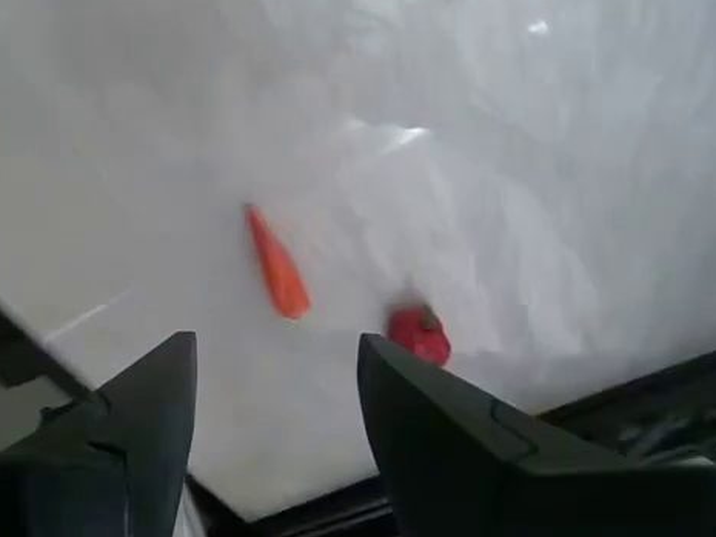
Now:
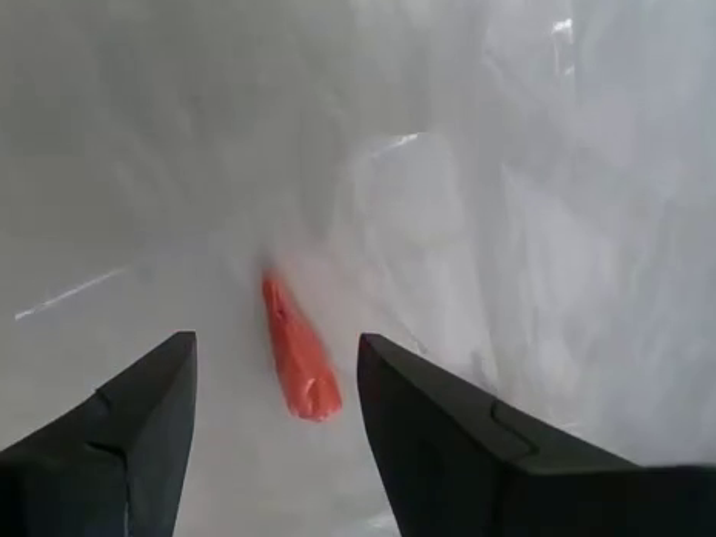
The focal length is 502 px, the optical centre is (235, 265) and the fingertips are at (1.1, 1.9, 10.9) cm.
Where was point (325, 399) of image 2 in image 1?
[299, 302]
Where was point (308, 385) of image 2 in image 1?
[286, 291]
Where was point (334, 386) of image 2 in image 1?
[305, 292]
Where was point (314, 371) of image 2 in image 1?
[289, 279]
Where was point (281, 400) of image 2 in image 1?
[267, 303]
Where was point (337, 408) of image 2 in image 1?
[308, 308]
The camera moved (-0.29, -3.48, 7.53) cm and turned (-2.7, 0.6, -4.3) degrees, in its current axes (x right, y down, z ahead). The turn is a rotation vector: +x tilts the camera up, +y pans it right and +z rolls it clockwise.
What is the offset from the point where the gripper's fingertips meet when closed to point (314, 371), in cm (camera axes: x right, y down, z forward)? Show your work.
Same point in image 1: (289, 279)
Lens distortion: small
Without the rotation = (289, 279) rotated by (2.7, -0.6, 4.3) degrees = (283, 259)
Parallax in y = 259 - 371 = -112 px
Pixels from centre = 259 - 265 = -6 px
Depth = (focal length × move down - pixels from centre × move ahead) / parallax = (502 × (-3.48) - (-6) × 7.53) / (-112) = (-1746.96 - (-45.18)) / (-112) = -1701.78 / (-112) = 15.2 cm
Right of the camera = (x - centre x) × depth / focal length = (314 - 235) × 15.2 / 502 = 2.4 cm
Down from the camera = (y - centre y) × depth / focal length = (371 - 265) × 15.2 / 502 = 3.2 cm
Offset = (right, down, depth) - fingertips = (2.4, 3.2, 15.2) - (1.1, 1.9, 10.9) = (1.3, 1.3, 4.3) cm
If I closed now, would that point be between the fingertips? no
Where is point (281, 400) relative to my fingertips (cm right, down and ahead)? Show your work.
Same point in image 1: (267, 303)
Lens distortion: small
Without the rotation = (267, 303) rotated by (2.7, -0.6, 4.3) degrees = (260, 281)
Parallax in y = 281 - 400 = -119 px
Pixels from centre = 281 - 265 = 16 px
Depth = (focal length × move down - pixels from centre × move ahead) / parallax = (502 × (-3.48) - 16 × 7.53) / (-119) = (-1746.96 - 120.48) / (-119) = -1867.44 / (-119) = 15.7 cm
Right of the camera = (x - centre x) × depth / focal length = (281 - 235) × 15.7 / 502 = 1.4 cm
Down from the camera = (y - centre y) × depth / focal length = (400 - 265) × 15.7 / 502 = 4.2 cm
Offset = (right, down, depth) - fingertips = (1.4, 4.2, 15.7) - (1.1, 1.9, 10.9) = (0.3, 2.3, 4.8) cm
If I closed now, would that point be between the fingertips? no
